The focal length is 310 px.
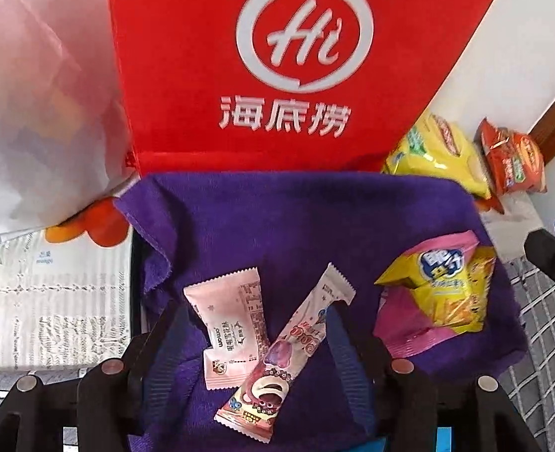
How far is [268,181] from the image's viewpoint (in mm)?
246

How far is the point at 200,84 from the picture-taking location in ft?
0.57

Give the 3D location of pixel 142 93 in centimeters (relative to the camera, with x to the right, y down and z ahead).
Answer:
(-8.4, -8.4, 16.8)

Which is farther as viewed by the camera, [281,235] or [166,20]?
[281,235]

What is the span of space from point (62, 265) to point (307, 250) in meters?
0.20

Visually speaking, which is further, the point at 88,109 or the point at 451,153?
the point at 451,153

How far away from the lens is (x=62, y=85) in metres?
0.15

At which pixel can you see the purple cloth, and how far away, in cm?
(302, 222), 26.3 cm

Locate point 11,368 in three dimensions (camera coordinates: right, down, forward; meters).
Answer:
(-0.193, 0.105, 0.142)

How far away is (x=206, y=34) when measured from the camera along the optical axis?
5.66 inches

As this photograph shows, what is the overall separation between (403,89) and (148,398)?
9.12 inches

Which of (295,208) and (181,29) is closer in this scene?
(181,29)

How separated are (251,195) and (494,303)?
25.5cm

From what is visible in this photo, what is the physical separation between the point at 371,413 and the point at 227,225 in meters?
0.20

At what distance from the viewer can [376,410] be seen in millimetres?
65

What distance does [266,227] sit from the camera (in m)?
0.25

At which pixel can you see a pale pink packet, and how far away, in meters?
(230, 326), 0.185 meters

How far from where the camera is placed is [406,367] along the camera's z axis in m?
0.07

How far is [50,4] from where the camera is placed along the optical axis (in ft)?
0.45

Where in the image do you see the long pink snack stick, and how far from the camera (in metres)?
[290, 346], 0.177 metres
